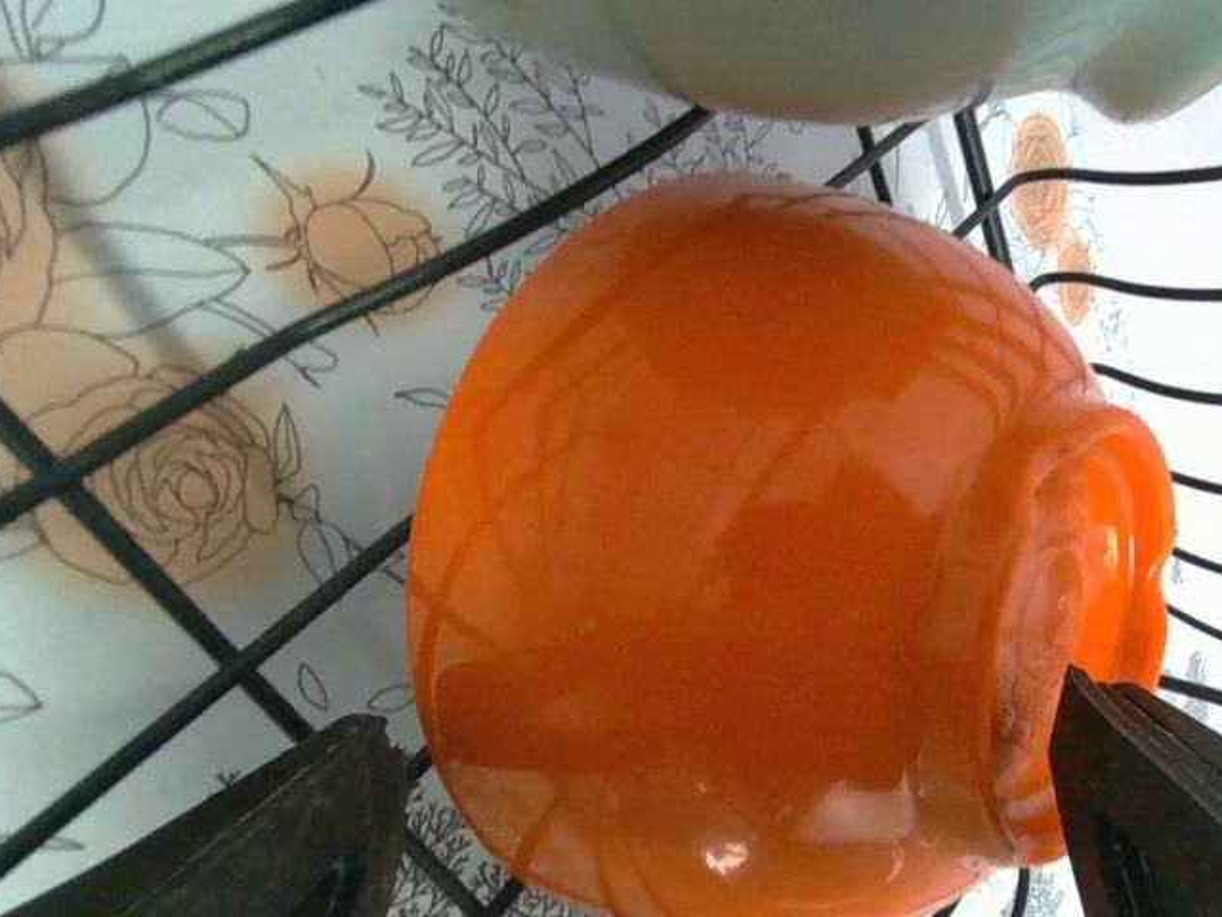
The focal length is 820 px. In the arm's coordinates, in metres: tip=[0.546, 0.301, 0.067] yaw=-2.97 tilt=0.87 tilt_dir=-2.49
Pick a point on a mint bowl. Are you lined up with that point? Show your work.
Mint bowl: pixel (890, 48)
Where the gripper would land if lowered vertically: (726, 757)
Offset right in the image ≈ -0.004 m
Offset up in the image ≈ 0.071 m
Image right, in the arm's axes = (cos(yaw), sin(yaw)) = (cos(-2.97), sin(-2.97)) = (-0.985, -0.171)
Image up, in the arm's axes = (-sin(yaw), cos(yaw)) = (0.171, -0.985)
Move = offset right × image right + offset up × image up = -0.004 × (-0.985, -0.171) + 0.071 × (0.171, -0.985) = (0.016, -0.069) m
Goal = tip + move = (0.546, 0.301) + (0.016, -0.069) = (0.562, 0.232) m
Length of the move = √(0.016² + (-0.069)²) = 0.071 m
Lined up (within 0.02 m)? 0.071 ≥ 0.02, so no
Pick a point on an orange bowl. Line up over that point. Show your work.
Orange bowl: pixel (757, 554)
Where the gripper would land if lowered vertically: (726, 757)
Offset right in the image ≈ -0.002 m
Offset up in the image ≈ 0.025 m
Image right, in the arm's axes = (cos(yaw), sin(yaw)) = (cos(-2.97), sin(-2.97)) = (-0.985, -0.171)
Image up, in the arm's axes = (-sin(yaw), cos(yaw)) = (0.171, -0.985)
Move = offset right × image right + offset up × image up = -0.002 × (-0.985, -0.171) + 0.025 × (0.171, -0.985) = (0.006, -0.024) m
Goal = tip + move = (0.546, 0.301) + (0.006, -0.024) = (0.552, 0.277) m
Length of the move = √(0.006² + (-0.024)²) = 0.025 m
Already lined up (within 0.02 m)? 0.025 ≥ 0.02, so no
